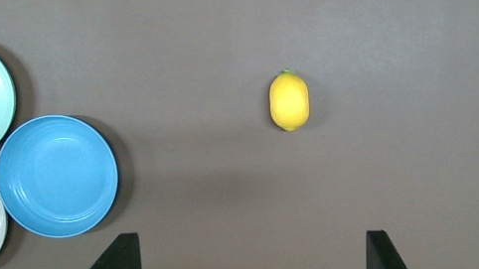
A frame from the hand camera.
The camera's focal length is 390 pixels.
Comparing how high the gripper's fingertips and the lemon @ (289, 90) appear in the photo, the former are lower.
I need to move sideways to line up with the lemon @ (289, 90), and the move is 3 centimetres right.
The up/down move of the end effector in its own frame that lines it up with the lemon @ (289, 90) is 2 centimetres up.
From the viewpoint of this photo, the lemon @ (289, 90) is 55 centimetres away.
